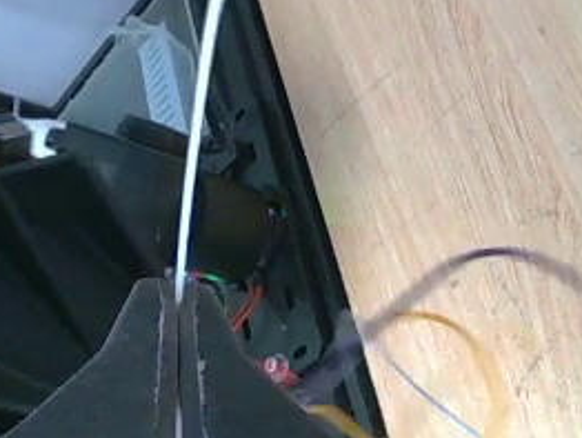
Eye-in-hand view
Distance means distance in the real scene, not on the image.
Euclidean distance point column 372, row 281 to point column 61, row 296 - 324 mm
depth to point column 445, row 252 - 453 mm
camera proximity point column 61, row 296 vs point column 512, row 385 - Point column 61, row 296
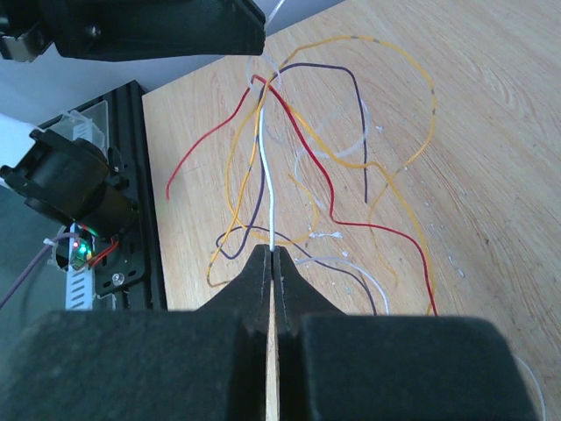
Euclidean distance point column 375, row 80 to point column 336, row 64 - 72 mm
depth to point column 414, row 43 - 483 mm
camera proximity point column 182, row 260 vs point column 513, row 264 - Point column 513, row 264
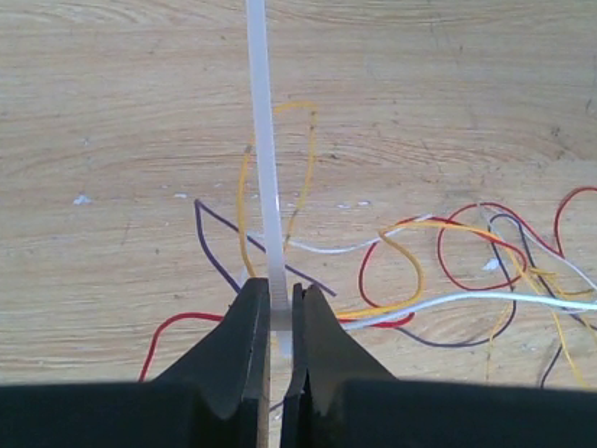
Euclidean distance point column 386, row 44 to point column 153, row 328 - 286 mm
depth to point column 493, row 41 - 479 mm
